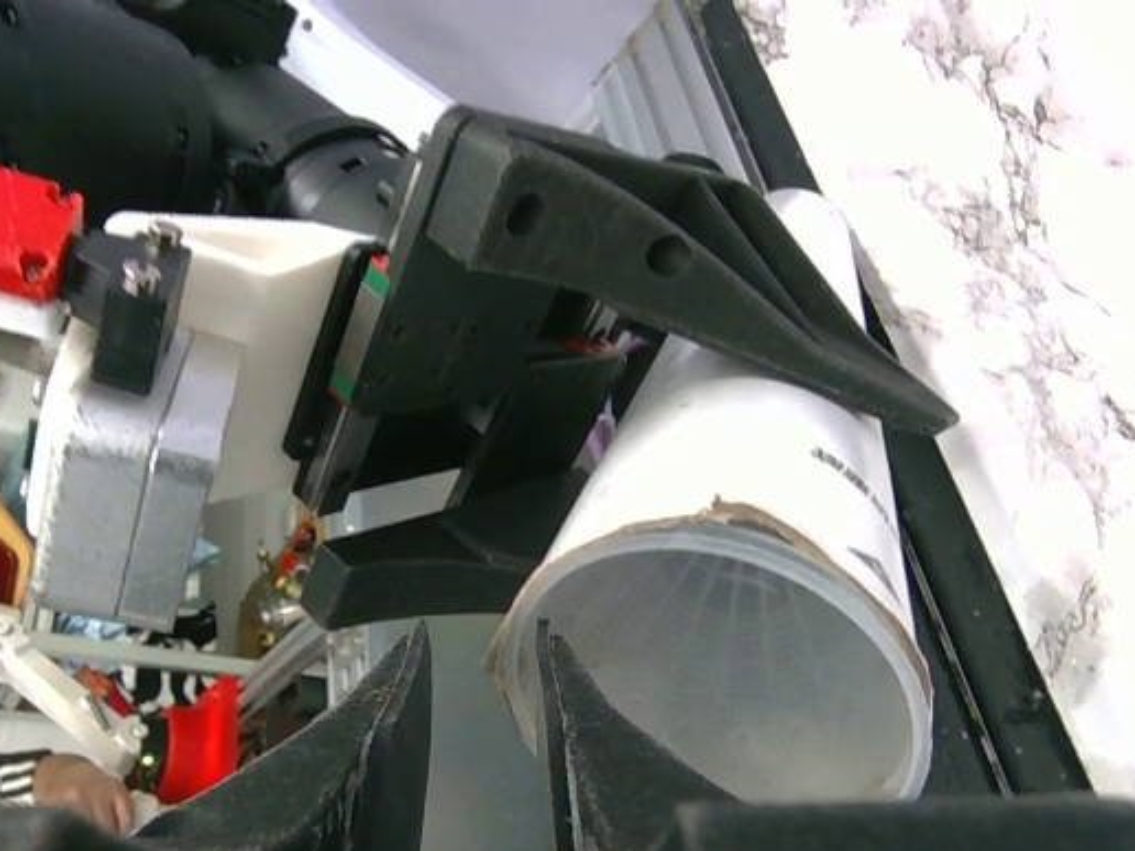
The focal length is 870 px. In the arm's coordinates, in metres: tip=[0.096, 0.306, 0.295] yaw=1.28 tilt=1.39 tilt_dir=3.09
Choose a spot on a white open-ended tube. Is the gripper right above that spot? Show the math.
White open-ended tube: at (720, 577)
Going straight down, the gripper lands at: (1123, 768)
Gap right in the picture ≈ 0.023 m, after correcting for the viewing angle (in raw pixels, the point is left of the landing spot)
Gap up in the picture ≈ 0.013 m
Picture right, in the arm's axes = (cos(yaw), sin(yaw)) = (cos(1.28), sin(1.28)) = (0.287, 0.958)
Picture up, in the arm's axes = (-sin(yaw), cos(yaw)) = (-0.958, 0.287)
Move = gap right × picture right + gap up × picture up = 0.023 × (0.287, 0.958) + 0.013 × (-0.958, 0.287) = (-0.006, 0.026) m
New position = tip + move = (0.096, 0.306) + (-0.006, 0.026) = (0.090, 0.332) m
Length of the move = √((-0.006)² + 0.026²) = 0.027 m
Lined up (within 0.02 m)? 0.027 ≥ 0.02, so no
